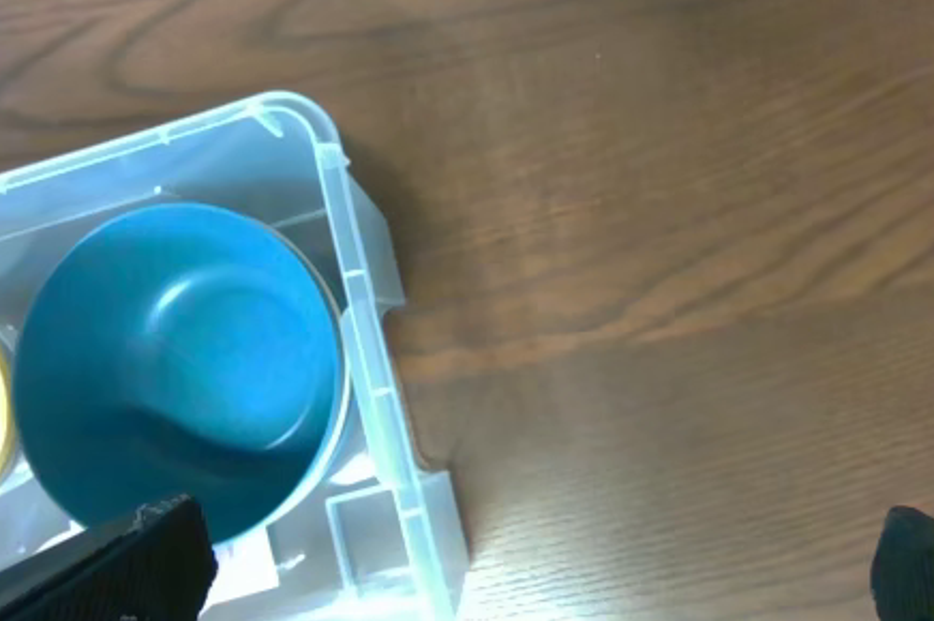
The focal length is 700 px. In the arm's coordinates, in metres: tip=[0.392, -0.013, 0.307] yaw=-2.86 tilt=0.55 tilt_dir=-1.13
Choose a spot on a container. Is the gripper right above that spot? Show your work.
Container: at (335, 594)
Going straight down, the gripper lands at: (585, 423)
Gap right in the picture ≈ -0.149 m
Gap up in the picture ≈ -0.102 m
Picture right, in the arm's axes = (cos(yaw), sin(yaw)) = (cos(-2.86), sin(-2.86)) = (-0.961, -0.278)
Picture up, in the arm's axes = (-sin(yaw), cos(yaw)) = (0.278, -0.961)
Move = gap right * picture right + gap up * picture up = -0.149 * (-0.961, -0.278) + (-0.102) * (0.278, -0.961) = (0.115, 0.139) m
Goal = tip + move = (0.392, -0.013) + (0.115, 0.139) = (0.507, 0.126) m
Distance to move = sqrt(0.115^2 + 0.139^2) = 0.180 m
Lined up (within 0.02 m)? 0.180 >= 0.02, so no
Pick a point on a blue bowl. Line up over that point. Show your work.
Blue bowl: at (183, 373)
Going straight down, the gripper lands at: (585, 423)
Gap right in the picture ≈ -0.228 m
Gap up in the picture ≈ 0.028 m
Picture right, in the arm's axes = (cos(yaw), sin(yaw)) = (cos(-2.86), sin(-2.86)) = (-0.961, -0.278)
Picture up, in the arm's axes = (-sin(yaw), cos(yaw)) = (0.278, -0.961)
Move = gap right * picture right + gap up * picture up = -0.228 * (-0.961, -0.278) + 0.028 * (0.278, -0.961) = (0.227, 0.036) m
Goal = tip + move = (0.392, -0.013) + (0.227, 0.036) = (0.619, 0.023) m
Distance to move = sqrt(0.227^2 + 0.036^2) = 0.230 m
Already lined up (within 0.02 m)? 0.230 >= 0.02, so no
